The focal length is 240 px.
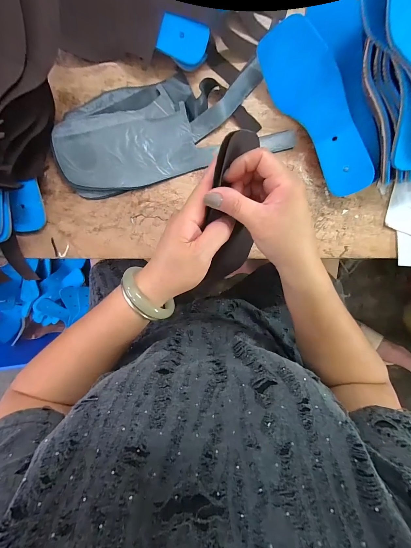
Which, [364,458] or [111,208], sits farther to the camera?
[111,208]

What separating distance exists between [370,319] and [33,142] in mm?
1324

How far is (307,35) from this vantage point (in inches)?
12.23

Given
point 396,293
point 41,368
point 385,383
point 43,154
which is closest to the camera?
point 41,368

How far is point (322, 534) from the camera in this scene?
14.6cm

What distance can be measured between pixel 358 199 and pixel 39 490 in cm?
46.7

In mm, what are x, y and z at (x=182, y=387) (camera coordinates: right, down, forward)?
(-21, 104, 223)

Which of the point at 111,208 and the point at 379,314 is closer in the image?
the point at 111,208

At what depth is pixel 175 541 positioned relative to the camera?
13.9 cm

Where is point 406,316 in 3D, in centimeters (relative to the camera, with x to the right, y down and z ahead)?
(82.5, 17.6, 100.1)

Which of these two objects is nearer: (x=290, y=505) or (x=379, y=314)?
(x=290, y=505)

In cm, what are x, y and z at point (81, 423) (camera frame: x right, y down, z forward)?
(-9.4, 11.3, 18.5)

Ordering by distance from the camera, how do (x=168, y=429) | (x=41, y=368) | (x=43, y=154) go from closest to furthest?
1. (x=168, y=429)
2. (x=41, y=368)
3. (x=43, y=154)

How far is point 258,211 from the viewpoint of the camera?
0.735 feet

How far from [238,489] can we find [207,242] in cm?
18.7

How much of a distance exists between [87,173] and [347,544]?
438 mm

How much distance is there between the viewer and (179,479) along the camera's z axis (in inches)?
6.57

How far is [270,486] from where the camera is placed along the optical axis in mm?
166

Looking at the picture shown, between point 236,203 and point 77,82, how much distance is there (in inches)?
13.43

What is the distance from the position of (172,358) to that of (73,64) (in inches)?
17.57

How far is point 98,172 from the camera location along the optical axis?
344mm

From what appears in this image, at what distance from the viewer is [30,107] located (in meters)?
0.29

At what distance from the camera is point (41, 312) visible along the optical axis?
851 mm
